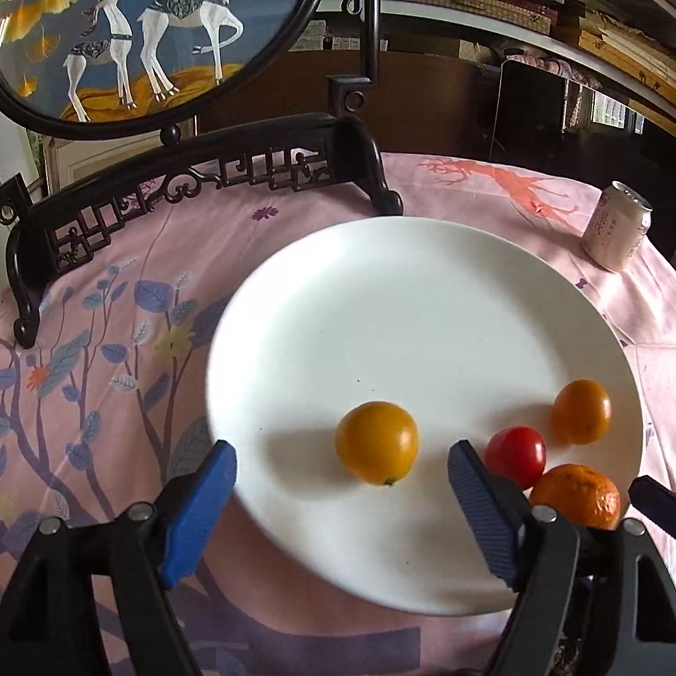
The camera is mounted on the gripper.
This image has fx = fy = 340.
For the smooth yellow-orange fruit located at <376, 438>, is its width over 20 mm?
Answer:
yes
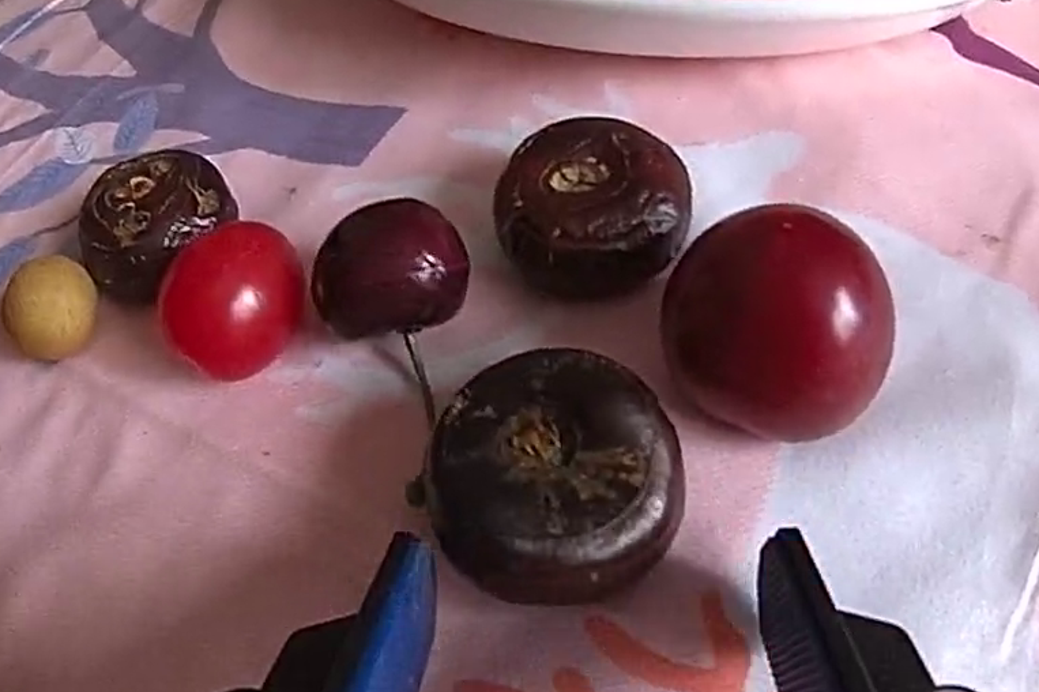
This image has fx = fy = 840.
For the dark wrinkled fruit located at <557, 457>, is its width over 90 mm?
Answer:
no
